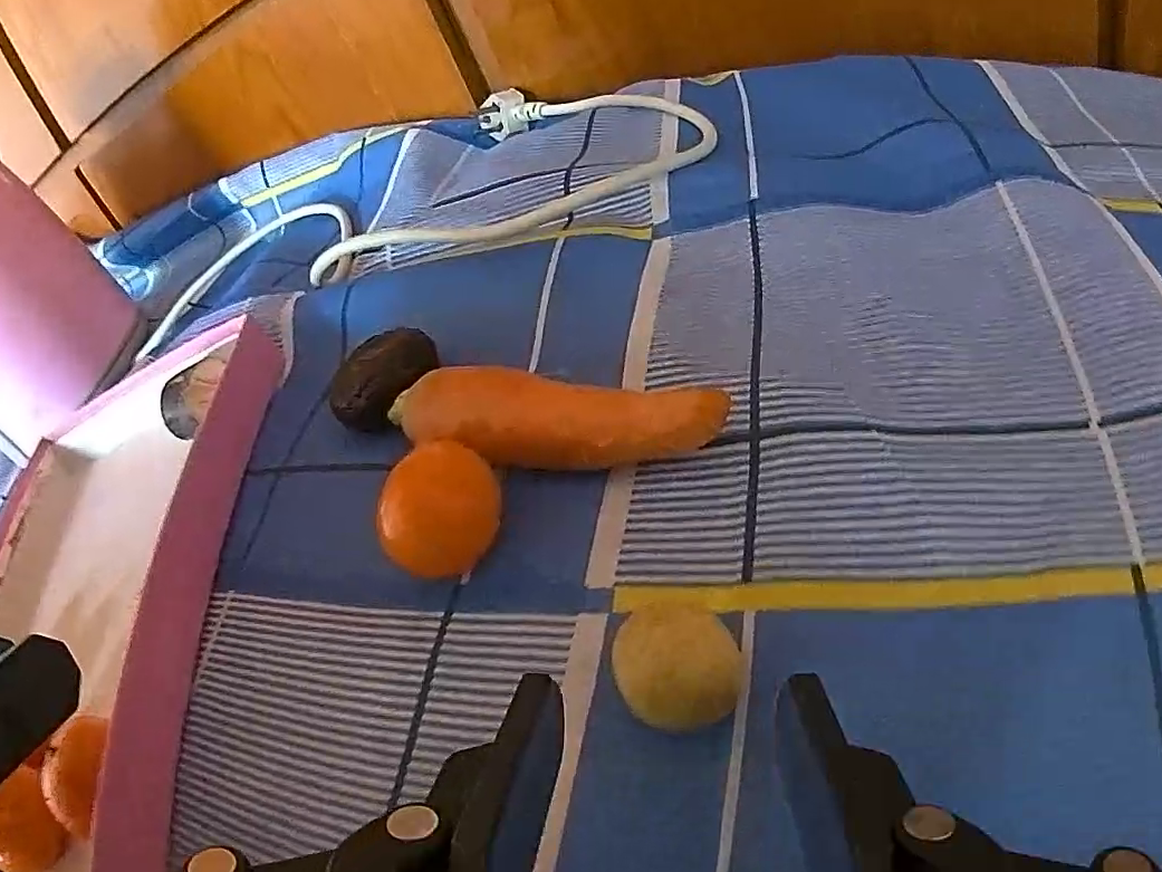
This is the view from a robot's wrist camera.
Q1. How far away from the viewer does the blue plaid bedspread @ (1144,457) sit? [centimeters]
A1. roughly 14.5 centimeters

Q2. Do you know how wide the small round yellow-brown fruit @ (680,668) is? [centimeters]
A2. roughly 2.6 centimeters

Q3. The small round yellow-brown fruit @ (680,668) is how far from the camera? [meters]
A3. roughly 0.130 meters

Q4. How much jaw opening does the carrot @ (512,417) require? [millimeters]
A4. roughly 24 millimeters

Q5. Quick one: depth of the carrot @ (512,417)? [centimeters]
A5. roughly 18.3 centimeters

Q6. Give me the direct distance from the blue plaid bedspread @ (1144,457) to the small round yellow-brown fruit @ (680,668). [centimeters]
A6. roughly 12.9 centimeters

